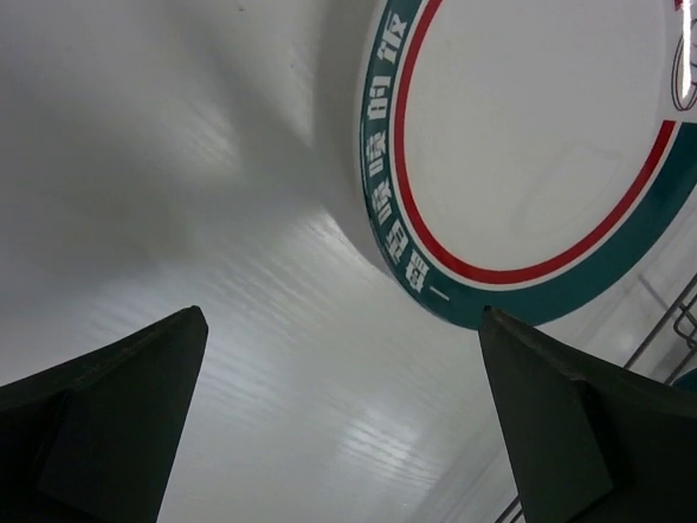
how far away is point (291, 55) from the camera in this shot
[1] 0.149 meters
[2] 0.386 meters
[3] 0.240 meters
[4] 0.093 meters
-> 1
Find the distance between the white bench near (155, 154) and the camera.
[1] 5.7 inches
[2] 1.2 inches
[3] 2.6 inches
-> 1
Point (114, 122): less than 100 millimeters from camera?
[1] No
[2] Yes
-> 1
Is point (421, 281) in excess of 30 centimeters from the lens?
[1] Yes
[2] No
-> 2
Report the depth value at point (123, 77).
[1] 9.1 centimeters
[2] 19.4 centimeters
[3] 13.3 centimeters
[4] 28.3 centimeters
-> 3
